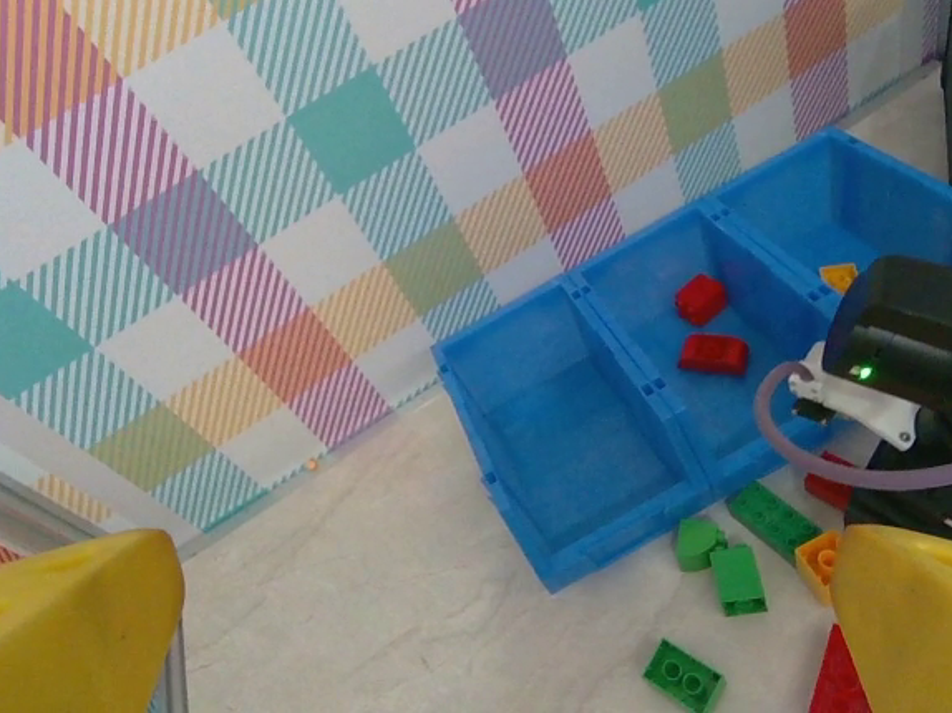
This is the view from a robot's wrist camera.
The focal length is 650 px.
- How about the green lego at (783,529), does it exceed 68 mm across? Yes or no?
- No
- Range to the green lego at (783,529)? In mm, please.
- 499 mm
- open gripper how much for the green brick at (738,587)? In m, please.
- 0.030 m
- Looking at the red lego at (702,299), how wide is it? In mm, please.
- 50 mm
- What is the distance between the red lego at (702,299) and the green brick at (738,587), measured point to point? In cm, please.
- 28.7 cm
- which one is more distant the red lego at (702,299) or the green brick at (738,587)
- The red lego
